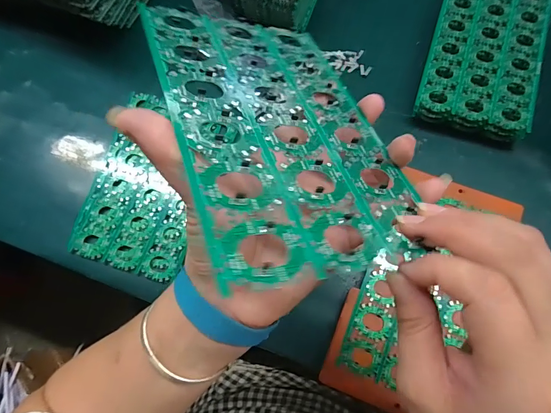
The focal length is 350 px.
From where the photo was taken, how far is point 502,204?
35.7 centimetres

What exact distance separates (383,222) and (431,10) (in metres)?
0.400

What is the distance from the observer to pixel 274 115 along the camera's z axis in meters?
0.196

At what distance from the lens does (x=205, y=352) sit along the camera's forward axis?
0.686 feet

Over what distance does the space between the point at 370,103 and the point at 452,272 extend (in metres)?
0.124

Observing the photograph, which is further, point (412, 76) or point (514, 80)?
point (412, 76)

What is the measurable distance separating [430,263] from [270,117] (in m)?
0.111

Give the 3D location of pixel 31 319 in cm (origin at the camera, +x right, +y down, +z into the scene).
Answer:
(-77.6, 36.5, 116.3)

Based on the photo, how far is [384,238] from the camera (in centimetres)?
15.9

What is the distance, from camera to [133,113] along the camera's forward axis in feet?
0.493

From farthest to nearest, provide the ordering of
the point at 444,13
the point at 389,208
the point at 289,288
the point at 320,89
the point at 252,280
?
the point at 444,13, the point at 320,89, the point at 289,288, the point at 389,208, the point at 252,280

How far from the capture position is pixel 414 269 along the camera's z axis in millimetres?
153

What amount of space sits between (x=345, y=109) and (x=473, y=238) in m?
0.115

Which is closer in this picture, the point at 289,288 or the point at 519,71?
the point at 289,288

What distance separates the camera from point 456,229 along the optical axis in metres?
0.149

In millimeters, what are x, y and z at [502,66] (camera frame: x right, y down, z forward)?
(255, -156, 385)

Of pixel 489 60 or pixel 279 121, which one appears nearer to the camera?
pixel 279 121

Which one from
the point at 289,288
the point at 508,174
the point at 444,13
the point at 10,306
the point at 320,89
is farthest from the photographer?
the point at 10,306

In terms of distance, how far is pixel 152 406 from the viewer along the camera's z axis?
24.4cm

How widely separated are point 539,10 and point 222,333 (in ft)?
1.636

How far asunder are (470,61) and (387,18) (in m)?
0.135

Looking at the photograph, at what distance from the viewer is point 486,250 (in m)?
0.140

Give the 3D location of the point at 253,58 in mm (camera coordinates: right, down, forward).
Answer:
(-13, -93, 230)
